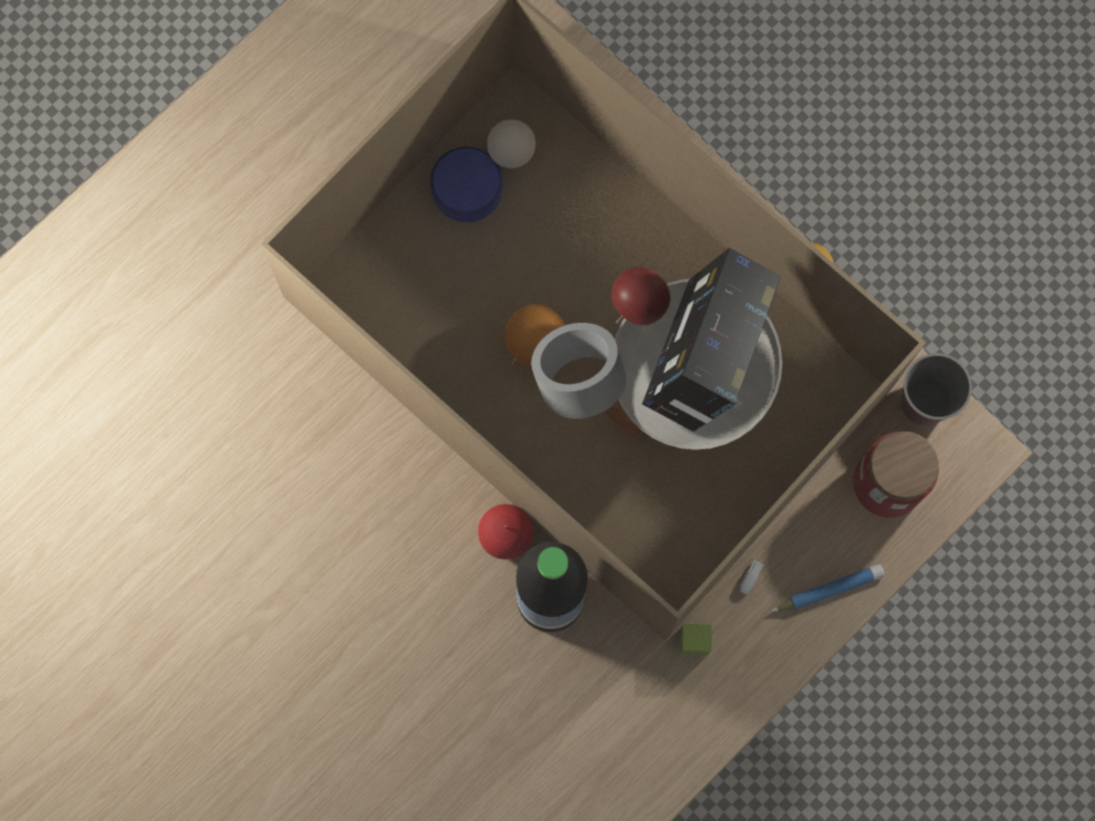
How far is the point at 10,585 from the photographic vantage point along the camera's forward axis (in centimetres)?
247.3

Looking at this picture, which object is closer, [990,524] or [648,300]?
[648,300]

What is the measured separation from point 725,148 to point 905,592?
28.45 inches

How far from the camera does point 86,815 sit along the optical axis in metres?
2.42

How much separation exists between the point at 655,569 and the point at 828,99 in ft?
3.61

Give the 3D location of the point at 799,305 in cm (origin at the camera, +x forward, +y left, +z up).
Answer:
(252.2, -29.4, 12.3)

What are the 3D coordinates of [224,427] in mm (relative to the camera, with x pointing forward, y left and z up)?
(2513, 375, -20)

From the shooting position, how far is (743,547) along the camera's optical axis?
2315mm

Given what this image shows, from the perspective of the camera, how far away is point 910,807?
10.122ft

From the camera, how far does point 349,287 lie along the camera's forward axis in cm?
254.6

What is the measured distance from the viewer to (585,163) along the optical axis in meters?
2.58

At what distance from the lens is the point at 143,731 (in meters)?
2.44

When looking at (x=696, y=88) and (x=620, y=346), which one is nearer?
(x=620, y=346)

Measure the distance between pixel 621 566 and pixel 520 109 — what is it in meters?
0.63

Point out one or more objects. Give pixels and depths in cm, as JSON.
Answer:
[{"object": "ball", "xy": [511, 143], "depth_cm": 250.9}]

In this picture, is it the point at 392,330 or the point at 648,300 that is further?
the point at 392,330

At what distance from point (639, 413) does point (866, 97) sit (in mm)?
1093

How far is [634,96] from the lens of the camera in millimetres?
2369
